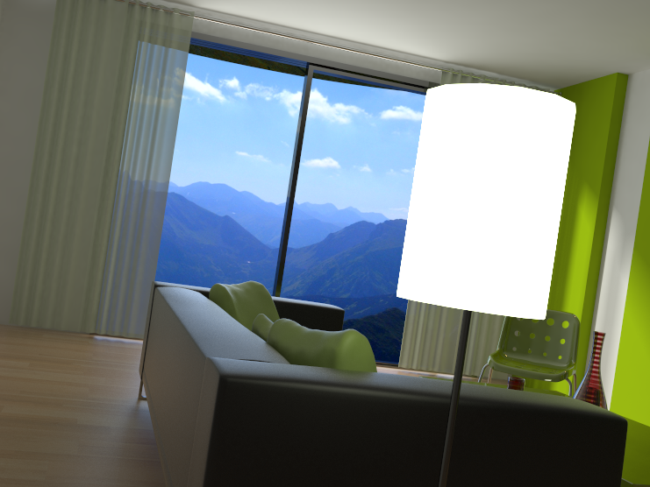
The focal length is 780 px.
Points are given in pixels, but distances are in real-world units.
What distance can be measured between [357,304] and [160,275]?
10.5ft

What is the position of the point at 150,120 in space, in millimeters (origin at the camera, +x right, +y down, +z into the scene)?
(-1349, -952, 5975)

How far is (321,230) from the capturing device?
12748 mm

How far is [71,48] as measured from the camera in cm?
578

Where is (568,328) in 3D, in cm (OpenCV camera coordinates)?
(149, 52, 480)

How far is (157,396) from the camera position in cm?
293

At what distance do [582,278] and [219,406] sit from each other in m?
5.13

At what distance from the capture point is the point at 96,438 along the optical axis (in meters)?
3.21

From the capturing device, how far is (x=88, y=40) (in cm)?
580

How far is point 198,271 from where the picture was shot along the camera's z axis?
1239cm

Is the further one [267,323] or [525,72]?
[525,72]

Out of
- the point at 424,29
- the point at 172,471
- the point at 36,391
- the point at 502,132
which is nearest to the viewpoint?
the point at 502,132

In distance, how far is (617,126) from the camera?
619cm

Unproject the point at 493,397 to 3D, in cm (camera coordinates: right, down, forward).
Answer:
(39, 36, 183)

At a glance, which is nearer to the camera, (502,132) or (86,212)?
(502,132)

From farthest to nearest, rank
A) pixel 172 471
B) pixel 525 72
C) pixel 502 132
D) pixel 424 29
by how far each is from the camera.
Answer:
pixel 525 72, pixel 424 29, pixel 172 471, pixel 502 132

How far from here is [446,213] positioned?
138cm

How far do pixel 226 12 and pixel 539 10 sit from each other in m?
2.38

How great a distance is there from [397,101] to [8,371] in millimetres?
9500

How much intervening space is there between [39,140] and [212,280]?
684 cm

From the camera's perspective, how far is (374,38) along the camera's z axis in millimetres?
6196

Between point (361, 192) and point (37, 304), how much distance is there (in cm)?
762
